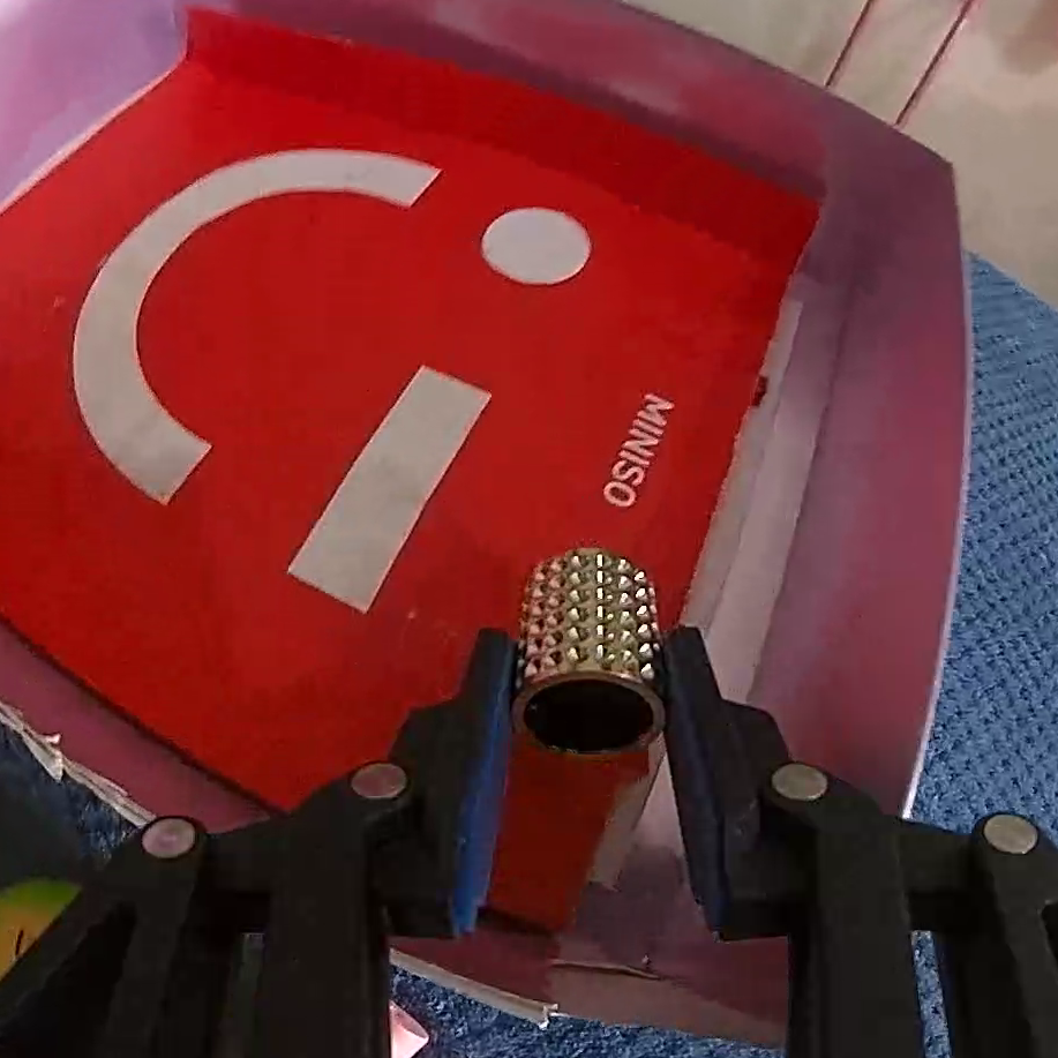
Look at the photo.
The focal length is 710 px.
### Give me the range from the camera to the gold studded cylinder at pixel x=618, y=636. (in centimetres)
11.4 cm

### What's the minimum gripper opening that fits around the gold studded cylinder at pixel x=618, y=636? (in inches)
0.9 in

